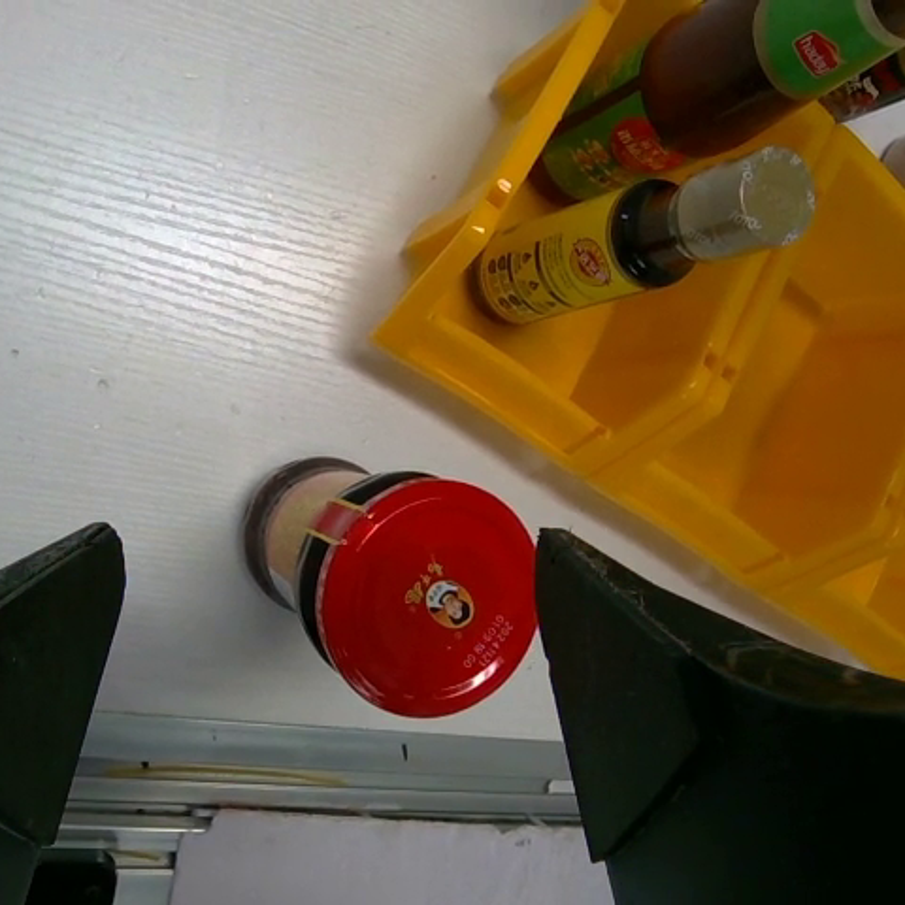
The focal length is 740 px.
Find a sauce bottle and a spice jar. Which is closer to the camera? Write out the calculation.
Sauce bottle: at (632, 240), depth: about 24.3 cm
Spice jar: at (400, 570), depth: about 19.6 cm
Comparison: 19.6 < 24.3
Closer: spice jar
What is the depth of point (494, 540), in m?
0.205
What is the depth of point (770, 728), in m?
0.063
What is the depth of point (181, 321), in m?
0.306
